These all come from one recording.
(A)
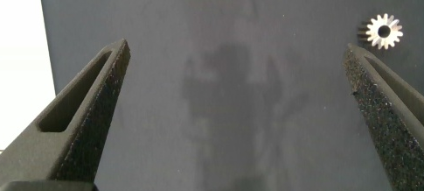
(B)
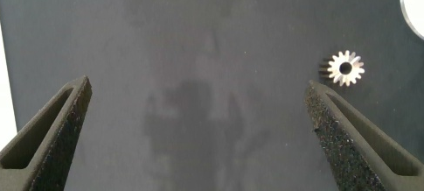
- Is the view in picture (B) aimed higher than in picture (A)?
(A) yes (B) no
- A
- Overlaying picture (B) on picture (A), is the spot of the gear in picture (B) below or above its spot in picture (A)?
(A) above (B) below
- B
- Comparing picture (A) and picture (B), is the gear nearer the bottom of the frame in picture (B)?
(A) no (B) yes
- B
